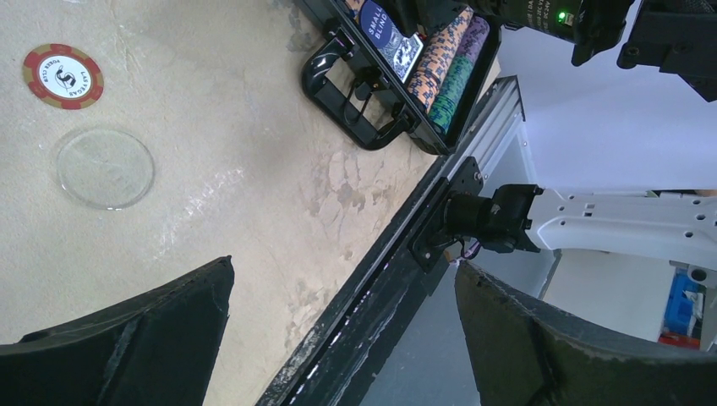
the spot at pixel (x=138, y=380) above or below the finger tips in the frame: Below
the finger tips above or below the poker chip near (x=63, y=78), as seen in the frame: Below
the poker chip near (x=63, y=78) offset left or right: Left 18.6 centimetres
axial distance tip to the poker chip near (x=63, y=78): 13.6 centimetres
